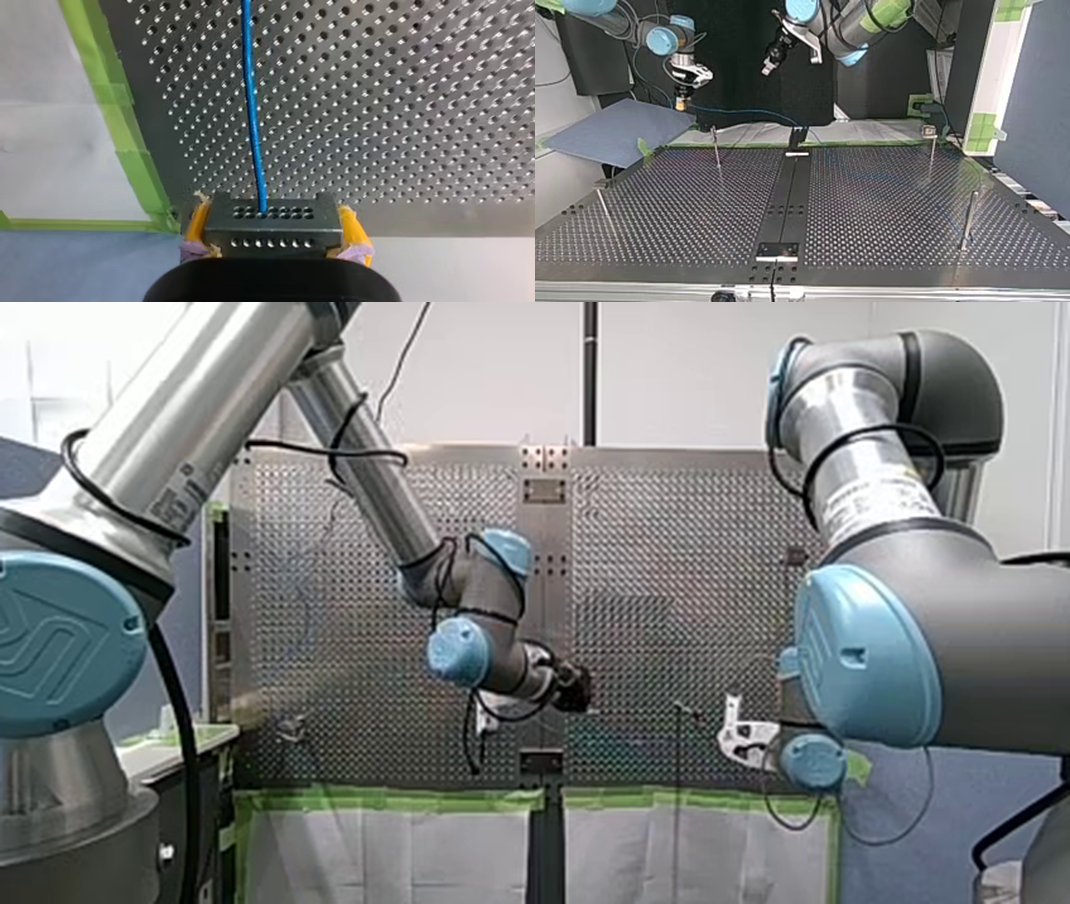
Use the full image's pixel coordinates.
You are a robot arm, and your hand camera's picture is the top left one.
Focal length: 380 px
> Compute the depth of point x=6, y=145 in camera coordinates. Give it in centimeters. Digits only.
47.7
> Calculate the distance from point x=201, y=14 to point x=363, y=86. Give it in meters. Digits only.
0.162
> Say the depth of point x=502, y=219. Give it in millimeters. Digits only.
435
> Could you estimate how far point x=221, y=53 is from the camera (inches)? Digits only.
14.1
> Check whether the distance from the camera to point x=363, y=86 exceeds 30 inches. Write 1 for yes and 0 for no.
0
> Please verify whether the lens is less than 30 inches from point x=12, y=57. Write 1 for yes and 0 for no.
1
